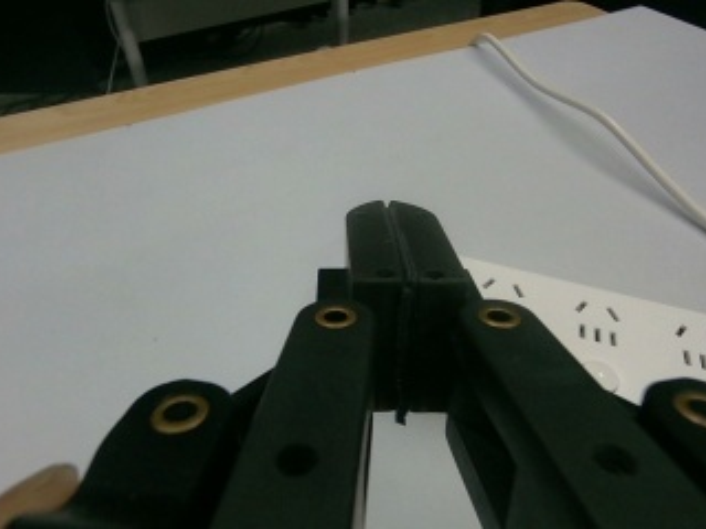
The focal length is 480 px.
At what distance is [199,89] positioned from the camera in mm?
441

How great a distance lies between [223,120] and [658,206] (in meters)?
0.323

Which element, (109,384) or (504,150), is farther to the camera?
(504,150)

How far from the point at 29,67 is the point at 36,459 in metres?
1.873

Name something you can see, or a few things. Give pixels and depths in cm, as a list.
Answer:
- strip [658,340]: 20.3 cm

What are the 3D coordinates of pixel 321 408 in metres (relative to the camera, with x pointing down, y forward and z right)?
(0.018, 0.059, -0.004)

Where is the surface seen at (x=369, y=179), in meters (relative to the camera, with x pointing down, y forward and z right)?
(-0.059, 0.330, 0.011)

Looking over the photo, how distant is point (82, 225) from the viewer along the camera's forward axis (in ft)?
0.960

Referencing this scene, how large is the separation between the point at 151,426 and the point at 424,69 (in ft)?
1.475

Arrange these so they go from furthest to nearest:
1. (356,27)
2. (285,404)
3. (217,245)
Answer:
(356,27), (217,245), (285,404)

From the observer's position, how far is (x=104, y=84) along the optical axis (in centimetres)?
170.9

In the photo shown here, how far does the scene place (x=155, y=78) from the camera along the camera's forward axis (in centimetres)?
176.0

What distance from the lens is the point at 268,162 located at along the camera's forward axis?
34.3cm

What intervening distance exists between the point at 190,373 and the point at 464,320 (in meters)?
0.179

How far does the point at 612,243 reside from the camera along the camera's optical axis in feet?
0.951

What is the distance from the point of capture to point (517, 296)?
0.220m

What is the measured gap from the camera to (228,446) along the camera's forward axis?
6.1cm

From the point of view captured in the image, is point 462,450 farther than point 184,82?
No
